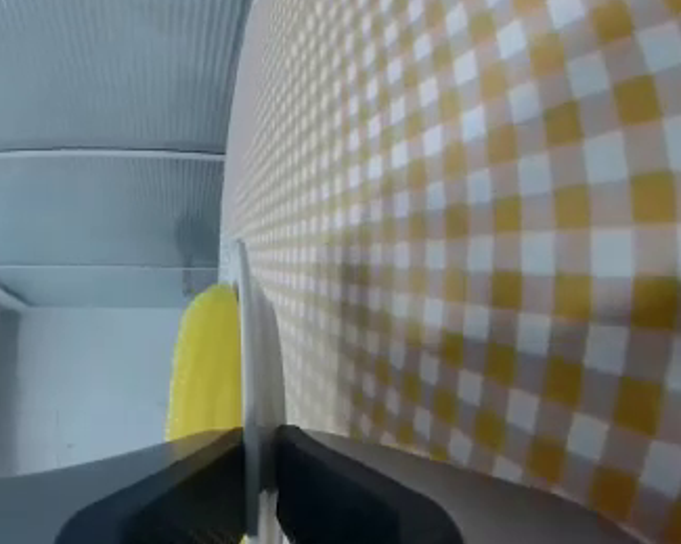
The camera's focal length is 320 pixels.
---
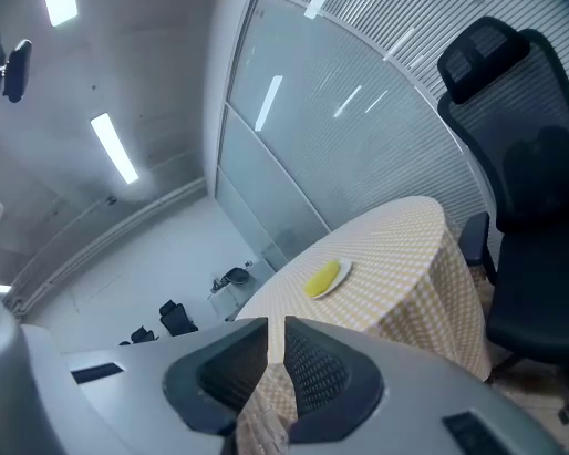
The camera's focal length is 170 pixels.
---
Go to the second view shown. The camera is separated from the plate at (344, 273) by 42.9 cm.
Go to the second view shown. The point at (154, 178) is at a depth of 236.6 cm.
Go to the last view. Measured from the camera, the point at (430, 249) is 26.9 cm away.
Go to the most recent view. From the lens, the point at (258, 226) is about 234.1 cm away.
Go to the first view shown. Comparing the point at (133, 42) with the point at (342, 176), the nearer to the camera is the point at (342, 176).
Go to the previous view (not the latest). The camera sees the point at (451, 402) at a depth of 9.7 cm.
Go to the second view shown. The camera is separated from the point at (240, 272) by 256.5 cm.
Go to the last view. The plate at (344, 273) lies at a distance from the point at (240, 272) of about 238.0 cm.
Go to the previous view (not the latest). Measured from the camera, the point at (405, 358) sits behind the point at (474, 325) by 2.7 cm.
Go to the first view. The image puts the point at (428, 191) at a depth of 10.9 cm.
